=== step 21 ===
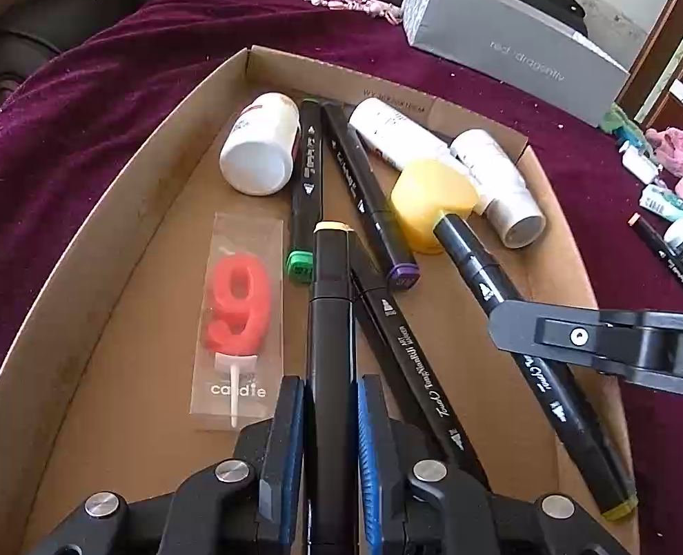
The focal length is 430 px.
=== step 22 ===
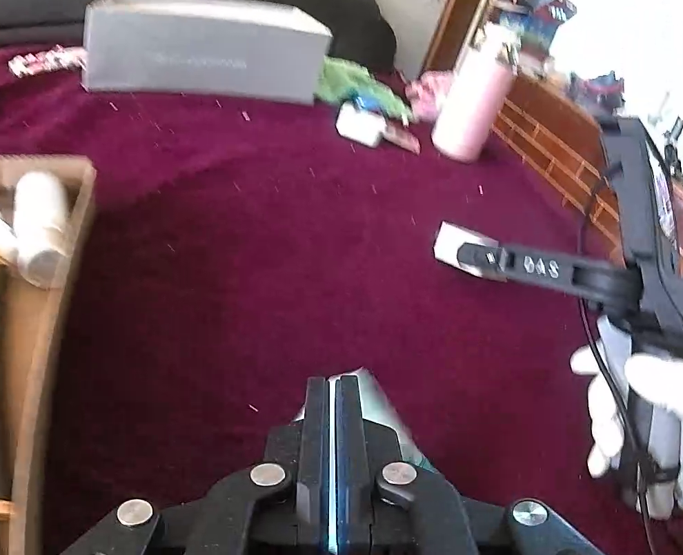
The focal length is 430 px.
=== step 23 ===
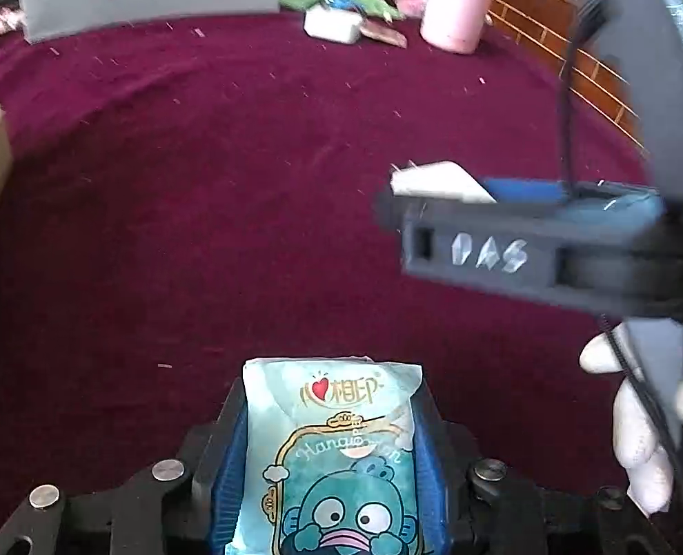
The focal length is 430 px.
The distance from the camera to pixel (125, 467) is 113 mm.
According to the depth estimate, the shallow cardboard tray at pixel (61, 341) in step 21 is 108 mm from the camera.
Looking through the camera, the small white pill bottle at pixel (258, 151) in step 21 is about 176 mm away.
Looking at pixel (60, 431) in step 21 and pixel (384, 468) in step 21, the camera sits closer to pixel (384, 468) in step 21.
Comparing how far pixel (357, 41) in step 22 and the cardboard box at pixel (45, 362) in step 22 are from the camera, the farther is pixel (357, 41) in step 22.
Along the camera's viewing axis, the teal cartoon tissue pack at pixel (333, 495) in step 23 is 90 mm out.
